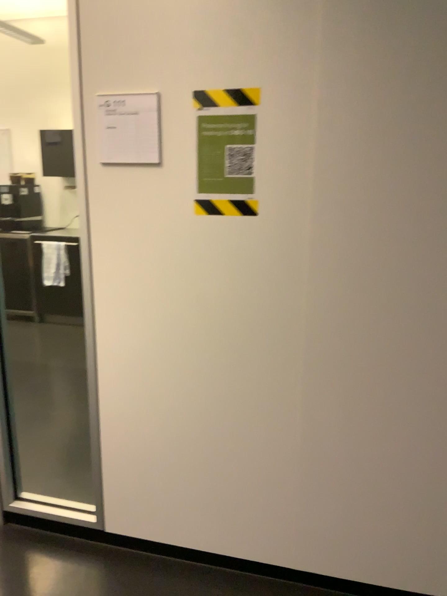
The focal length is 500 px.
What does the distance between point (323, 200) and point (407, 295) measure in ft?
1.24

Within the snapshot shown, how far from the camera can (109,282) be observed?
5.70ft

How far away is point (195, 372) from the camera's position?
173cm

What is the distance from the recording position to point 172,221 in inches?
64.1

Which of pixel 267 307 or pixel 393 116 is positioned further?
pixel 267 307

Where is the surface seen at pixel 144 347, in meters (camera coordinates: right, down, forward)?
(-0.28, 0.20, 1.76)

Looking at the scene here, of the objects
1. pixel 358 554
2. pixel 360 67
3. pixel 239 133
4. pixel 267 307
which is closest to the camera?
pixel 360 67

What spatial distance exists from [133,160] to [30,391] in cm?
123

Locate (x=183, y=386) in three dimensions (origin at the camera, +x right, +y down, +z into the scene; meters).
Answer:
(-0.14, 0.34, 1.76)

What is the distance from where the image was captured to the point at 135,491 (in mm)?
1911

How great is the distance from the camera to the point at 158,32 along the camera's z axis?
4.94 ft

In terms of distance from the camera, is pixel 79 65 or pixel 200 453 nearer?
pixel 79 65

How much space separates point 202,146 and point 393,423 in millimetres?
1060

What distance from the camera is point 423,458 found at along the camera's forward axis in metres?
1.58

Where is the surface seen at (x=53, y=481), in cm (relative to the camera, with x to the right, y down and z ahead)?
(-80, 90, 236)

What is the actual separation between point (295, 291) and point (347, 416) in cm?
45

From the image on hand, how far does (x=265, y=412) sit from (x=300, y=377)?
18 cm

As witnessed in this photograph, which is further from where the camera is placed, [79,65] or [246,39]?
[79,65]

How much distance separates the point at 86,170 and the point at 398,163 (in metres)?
1.00

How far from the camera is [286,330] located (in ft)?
5.28

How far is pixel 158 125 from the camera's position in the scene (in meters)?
1.57

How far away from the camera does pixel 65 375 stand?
12.0 ft

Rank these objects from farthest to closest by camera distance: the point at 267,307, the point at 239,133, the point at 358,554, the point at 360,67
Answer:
the point at 358,554 → the point at 267,307 → the point at 239,133 → the point at 360,67
